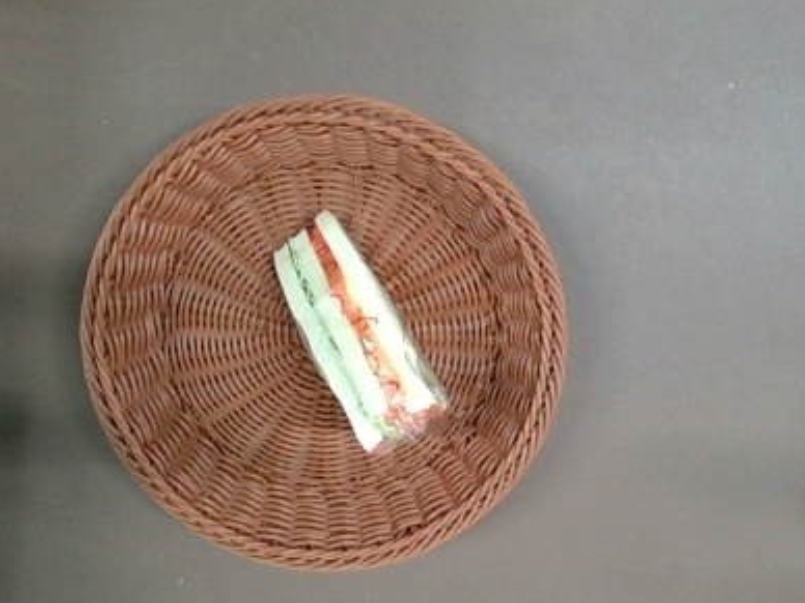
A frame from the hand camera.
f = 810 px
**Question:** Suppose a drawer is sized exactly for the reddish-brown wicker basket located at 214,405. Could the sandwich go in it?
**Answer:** Yes

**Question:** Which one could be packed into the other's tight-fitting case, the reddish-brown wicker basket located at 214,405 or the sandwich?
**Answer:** The sandwich

